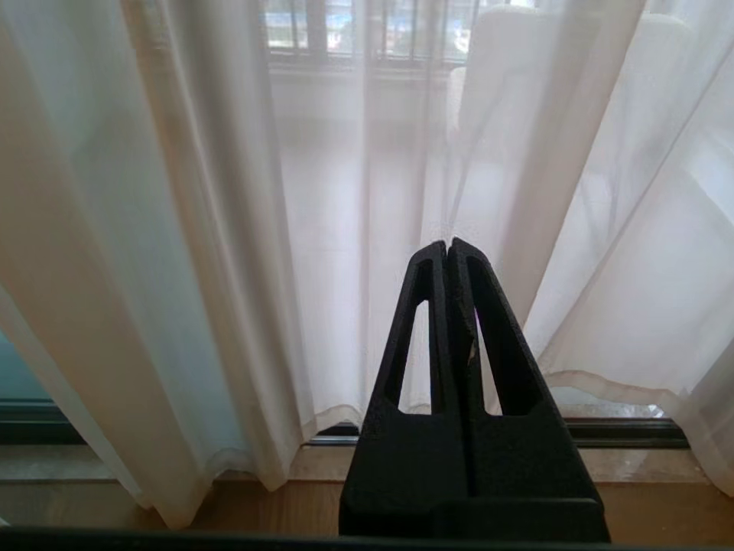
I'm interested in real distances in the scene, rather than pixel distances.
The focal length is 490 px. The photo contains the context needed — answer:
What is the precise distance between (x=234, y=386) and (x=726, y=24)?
2.628 ft

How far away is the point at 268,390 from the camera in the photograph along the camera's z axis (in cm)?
82.7

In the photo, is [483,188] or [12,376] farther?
[12,376]

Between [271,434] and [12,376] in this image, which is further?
[12,376]

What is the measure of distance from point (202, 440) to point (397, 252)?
0.53 m

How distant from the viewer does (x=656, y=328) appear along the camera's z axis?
36.34 inches

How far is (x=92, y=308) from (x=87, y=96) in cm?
26.8

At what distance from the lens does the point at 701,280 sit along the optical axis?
0.83 m

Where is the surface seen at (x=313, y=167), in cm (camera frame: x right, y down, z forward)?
(-6.4, -13.5, 62.3)

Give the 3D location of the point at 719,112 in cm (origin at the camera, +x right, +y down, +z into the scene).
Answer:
(44.7, -20.6, 58.1)

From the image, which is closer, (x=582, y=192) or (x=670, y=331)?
(x=582, y=192)

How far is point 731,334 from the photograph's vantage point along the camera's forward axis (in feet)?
3.06

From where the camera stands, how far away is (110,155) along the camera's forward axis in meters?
0.53

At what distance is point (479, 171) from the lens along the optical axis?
628 mm

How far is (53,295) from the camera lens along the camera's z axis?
60.2 centimetres

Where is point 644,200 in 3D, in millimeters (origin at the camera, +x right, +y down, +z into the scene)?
(394, -106, 661)

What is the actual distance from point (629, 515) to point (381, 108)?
3.356 ft

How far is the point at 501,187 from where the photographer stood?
0.63 metres

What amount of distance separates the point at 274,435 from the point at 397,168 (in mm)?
546

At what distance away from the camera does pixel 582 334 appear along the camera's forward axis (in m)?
0.88

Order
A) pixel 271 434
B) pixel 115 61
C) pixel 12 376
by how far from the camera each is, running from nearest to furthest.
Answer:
pixel 115 61 → pixel 271 434 → pixel 12 376

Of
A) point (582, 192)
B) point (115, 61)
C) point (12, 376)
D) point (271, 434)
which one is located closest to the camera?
point (115, 61)

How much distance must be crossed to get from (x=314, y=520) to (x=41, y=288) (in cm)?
71.1
